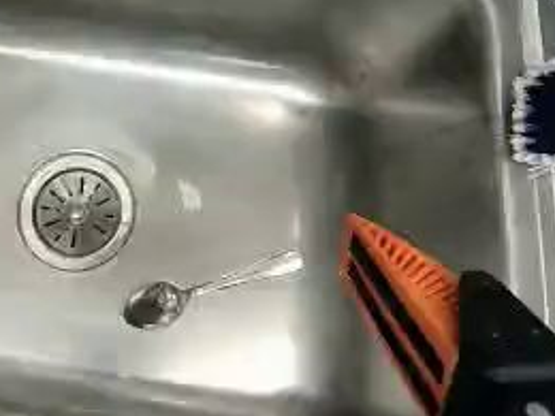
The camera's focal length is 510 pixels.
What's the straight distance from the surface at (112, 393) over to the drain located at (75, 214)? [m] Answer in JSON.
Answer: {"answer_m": 0.16}
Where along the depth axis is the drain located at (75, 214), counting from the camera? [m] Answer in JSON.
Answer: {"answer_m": 0.48}
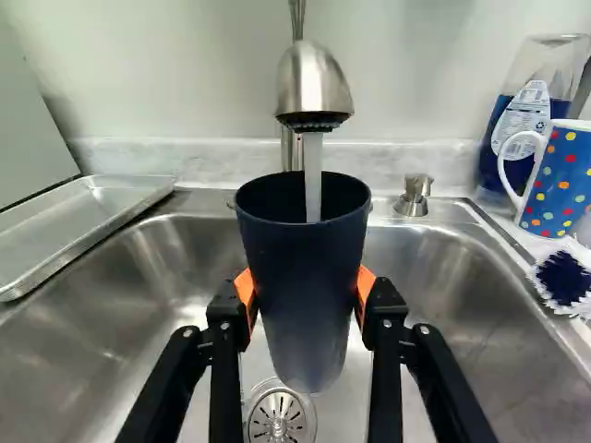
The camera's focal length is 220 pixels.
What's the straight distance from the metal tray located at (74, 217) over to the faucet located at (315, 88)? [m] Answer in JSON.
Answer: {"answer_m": 0.56}
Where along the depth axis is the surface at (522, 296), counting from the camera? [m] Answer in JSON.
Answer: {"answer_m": 0.23}
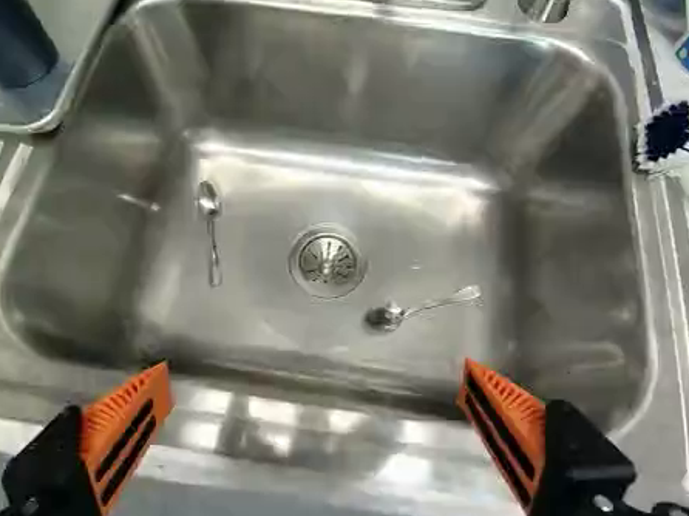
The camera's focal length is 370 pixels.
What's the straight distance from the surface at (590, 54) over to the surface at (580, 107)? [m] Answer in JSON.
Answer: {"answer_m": 0.05}
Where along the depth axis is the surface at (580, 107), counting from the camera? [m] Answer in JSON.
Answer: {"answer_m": 0.45}
